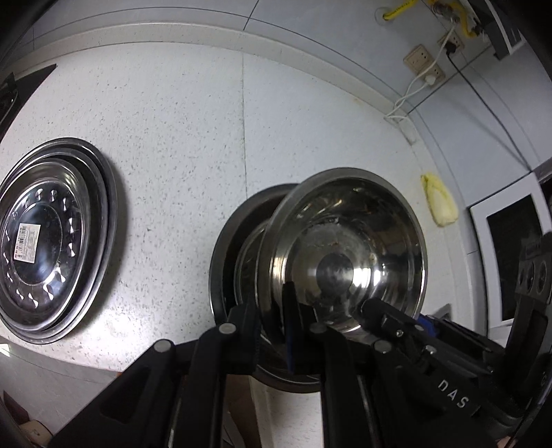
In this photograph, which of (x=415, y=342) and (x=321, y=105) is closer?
(x=415, y=342)

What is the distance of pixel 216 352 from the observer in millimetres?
60

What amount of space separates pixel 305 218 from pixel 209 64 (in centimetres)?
36.6

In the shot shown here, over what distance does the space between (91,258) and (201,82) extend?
0.973 feet

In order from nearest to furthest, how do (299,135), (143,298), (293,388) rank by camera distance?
1. (293,388)
2. (143,298)
3. (299,135)

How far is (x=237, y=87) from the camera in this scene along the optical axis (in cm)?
28.8

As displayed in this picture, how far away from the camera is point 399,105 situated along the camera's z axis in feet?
1.62

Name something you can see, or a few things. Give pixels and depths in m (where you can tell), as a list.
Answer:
- barcode sticker (25,241)
- back wall (310,13)
- white speckled tabletop (179,131): 0.218 m

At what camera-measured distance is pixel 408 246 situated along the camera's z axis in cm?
12.6

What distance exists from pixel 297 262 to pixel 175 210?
130 mm

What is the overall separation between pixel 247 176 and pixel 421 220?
0.40m

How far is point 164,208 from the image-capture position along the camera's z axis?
0.606 feet

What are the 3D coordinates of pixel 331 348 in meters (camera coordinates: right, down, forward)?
(0.020, 0.039, 0.062)

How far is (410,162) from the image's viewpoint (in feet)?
1.58

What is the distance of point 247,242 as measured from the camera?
0.15 meters

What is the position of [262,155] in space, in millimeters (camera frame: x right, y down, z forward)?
(-13, -96, 255)

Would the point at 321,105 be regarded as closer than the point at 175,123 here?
No

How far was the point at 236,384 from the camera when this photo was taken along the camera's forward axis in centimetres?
15.7
